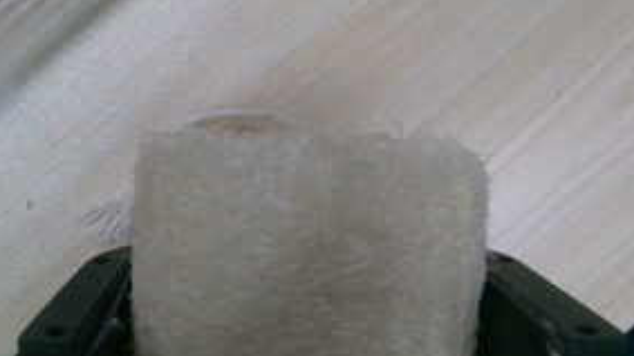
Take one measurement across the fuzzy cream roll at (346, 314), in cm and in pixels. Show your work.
Actual size ≈ 5.5 cm
Opposite edges: (133, 314), (476, 314)
Size in the image = 476 − 133 = 343 px
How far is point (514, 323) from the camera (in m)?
0.076
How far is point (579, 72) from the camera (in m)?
0.144
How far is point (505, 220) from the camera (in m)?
0.152
